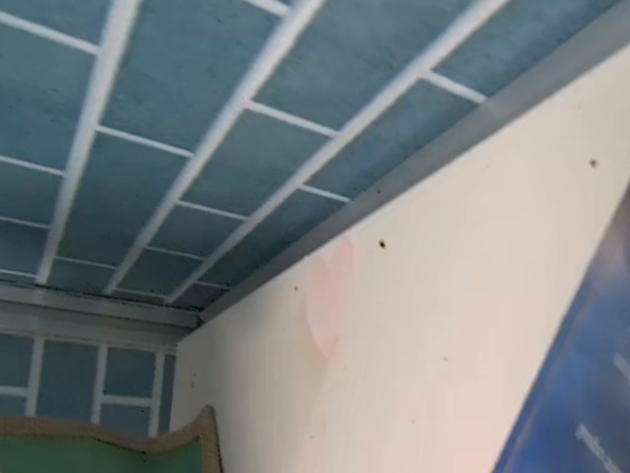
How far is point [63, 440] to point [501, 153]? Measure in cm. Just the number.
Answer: 30.8
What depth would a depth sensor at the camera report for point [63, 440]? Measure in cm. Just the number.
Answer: 40.7
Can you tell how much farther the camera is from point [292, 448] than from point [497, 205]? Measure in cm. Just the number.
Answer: 12.0
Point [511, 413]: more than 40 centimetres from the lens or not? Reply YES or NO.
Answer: NO
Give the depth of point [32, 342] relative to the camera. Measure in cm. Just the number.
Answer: 59.5
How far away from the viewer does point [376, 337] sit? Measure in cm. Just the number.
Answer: 24.9
